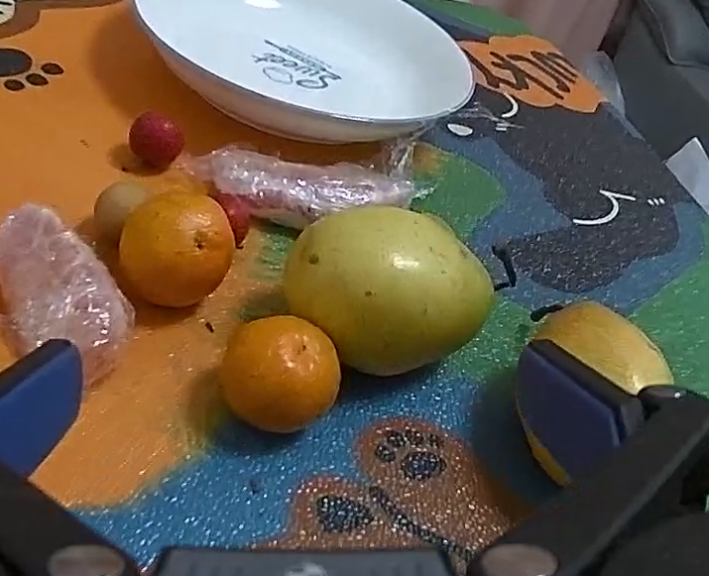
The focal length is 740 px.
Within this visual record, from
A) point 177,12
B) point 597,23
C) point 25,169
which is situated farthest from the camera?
point 597,23

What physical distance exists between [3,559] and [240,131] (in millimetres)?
335

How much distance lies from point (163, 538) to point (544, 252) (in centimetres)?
25.7

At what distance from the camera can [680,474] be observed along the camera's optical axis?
0.084 meters

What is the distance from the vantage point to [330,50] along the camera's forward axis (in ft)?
1.522

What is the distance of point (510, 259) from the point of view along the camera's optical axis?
1.221ft

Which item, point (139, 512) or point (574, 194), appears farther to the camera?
point (574, 194)

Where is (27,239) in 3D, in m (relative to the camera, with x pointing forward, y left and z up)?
(0.251, 0.119, 0.015)

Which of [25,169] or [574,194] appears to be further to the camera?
[574,194]

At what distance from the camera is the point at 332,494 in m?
0.245

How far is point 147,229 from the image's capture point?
25.5 centimetres

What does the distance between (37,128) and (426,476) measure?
0.778 ft

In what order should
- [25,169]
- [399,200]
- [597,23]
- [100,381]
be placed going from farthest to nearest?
[597,23], [399,200], [25,169], [100,381]

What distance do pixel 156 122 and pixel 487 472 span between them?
208mm

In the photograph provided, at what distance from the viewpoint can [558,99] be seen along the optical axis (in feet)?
1.808

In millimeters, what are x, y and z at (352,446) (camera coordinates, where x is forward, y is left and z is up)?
(262, 0, -57)

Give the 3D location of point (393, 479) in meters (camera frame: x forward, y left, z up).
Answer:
(0.257, -0.014, -0.068)

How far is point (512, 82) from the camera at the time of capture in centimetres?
54.4

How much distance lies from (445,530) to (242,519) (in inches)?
2.78

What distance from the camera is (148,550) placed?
0.681ft

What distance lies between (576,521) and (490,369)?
0.800 feet

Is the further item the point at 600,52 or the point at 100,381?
the point at 600,52

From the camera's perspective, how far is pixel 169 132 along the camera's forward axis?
322 mm
